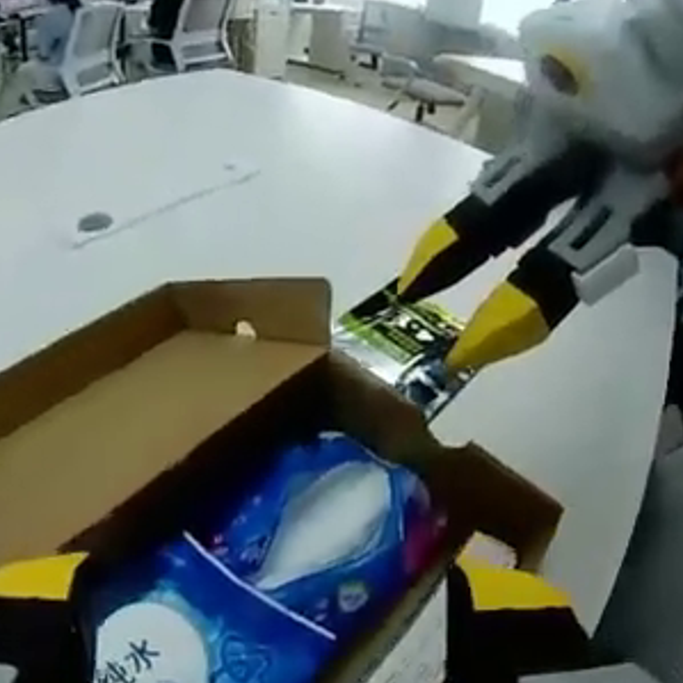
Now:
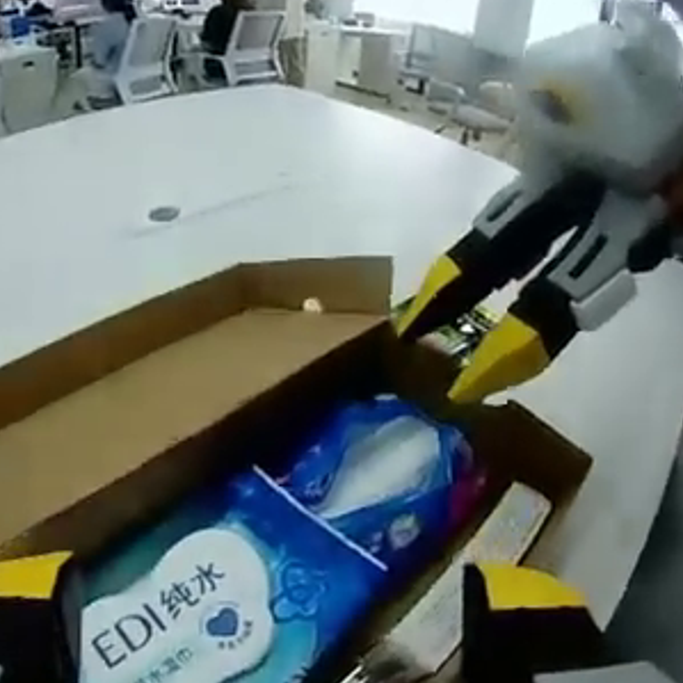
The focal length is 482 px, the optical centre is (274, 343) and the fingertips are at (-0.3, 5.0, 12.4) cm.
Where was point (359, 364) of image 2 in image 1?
[300, 398]
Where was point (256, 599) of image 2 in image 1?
[195, 678]
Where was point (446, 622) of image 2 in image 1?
out of view
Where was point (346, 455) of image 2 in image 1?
[285, 511]
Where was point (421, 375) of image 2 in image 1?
[368, 409]
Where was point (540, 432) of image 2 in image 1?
[503, 477]
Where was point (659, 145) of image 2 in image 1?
[666, 119]
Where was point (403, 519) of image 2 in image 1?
[350, 585]
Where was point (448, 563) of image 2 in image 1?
[404, 629]
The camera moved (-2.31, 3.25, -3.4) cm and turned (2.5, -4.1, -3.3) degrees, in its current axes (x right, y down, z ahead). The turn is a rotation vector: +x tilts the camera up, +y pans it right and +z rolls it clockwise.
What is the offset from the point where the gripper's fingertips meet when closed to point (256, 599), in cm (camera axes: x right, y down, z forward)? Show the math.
Same point in image 1: (195, 678)
Lens distortion: too large to triangulate
Depth ~ 20.4 cm
Right of the camera ~ -0.8 cm
Down from the camera ~ 12.0 cm
Offset = (right, down, depth) - fingertips = (-0.8, 12.0, 20.4) - (-0.3, 5.0, 12.4) = (-0.5, 7.0, 8.0) cm
Would closing now pinch that exact spot? no
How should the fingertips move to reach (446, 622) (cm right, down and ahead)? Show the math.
Same point in image 1: out of view, so can't triangulate
Depth ~ 17.4 cm
Right of the camera ~ 7.5 cm
Down from the camera ~ 12.1 cm
Offset = (right, down, depth) - fingertips = (7.5, 12.1, 17.4) - (-0.3, 5.0, 12.4) = (7.8, 7.1, 5.0) cm
Would closing now pinch that exact spot? no
